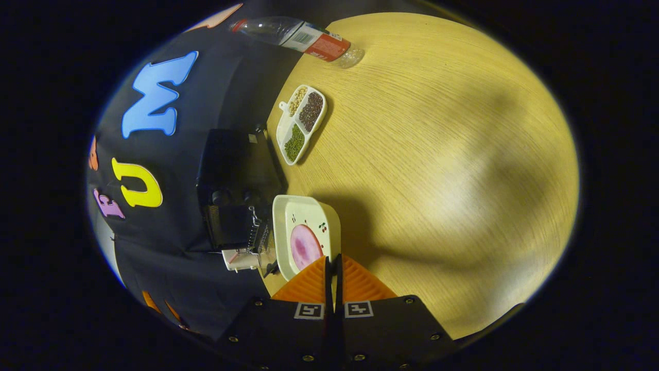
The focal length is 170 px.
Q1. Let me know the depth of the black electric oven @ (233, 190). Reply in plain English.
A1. The estimated depth of the black electric oven @ (233, 190) from the camera is 270 mm.

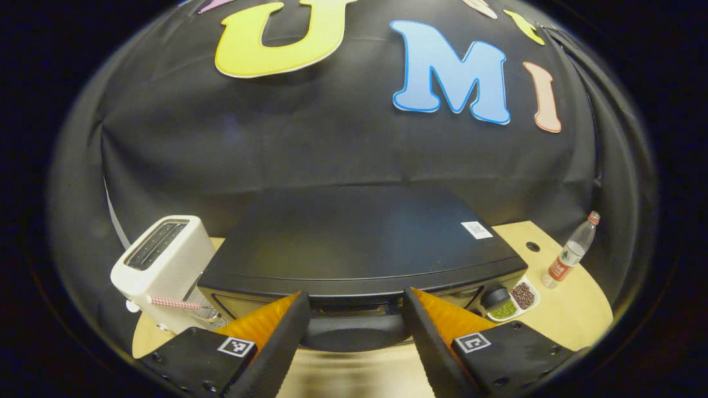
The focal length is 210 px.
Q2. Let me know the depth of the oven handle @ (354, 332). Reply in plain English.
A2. The estimated depth of the oven handle @ (354, 332) from the camera is 121 mm.

